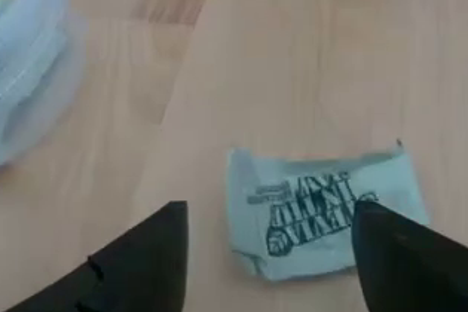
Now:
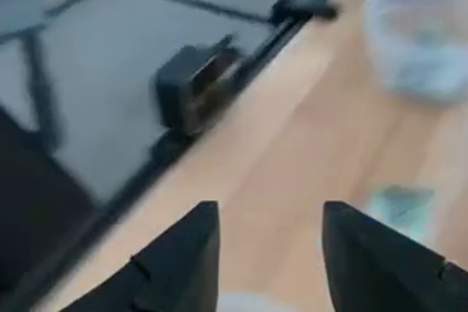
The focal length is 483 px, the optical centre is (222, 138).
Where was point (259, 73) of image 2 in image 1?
out of view
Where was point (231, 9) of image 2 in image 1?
out of view
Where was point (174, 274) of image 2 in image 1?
on the gripper
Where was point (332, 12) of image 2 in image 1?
out of view
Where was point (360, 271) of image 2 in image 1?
on the gripper
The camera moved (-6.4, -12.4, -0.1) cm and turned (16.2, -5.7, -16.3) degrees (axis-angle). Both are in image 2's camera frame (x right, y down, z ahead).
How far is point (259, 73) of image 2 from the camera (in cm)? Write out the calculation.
In image 1: out of view, so can't triangulate
Depth ~ 39.0 cm
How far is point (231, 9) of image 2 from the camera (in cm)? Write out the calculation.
In image 1: out of view, so can't triangulate
Depth ~ 209.5 cm
